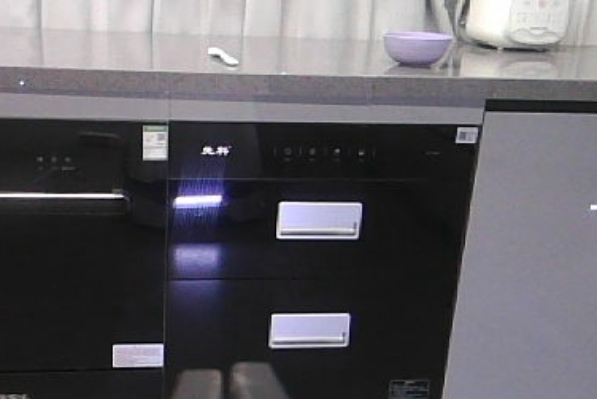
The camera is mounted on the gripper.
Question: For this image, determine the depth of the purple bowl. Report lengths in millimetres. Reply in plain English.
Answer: The camera is 1504 mm from the purple bowl.

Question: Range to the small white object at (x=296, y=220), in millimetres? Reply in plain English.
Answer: I'd say 1510 mm.

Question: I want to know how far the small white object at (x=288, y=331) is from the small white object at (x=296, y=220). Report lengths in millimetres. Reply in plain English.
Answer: roughly 238 mm

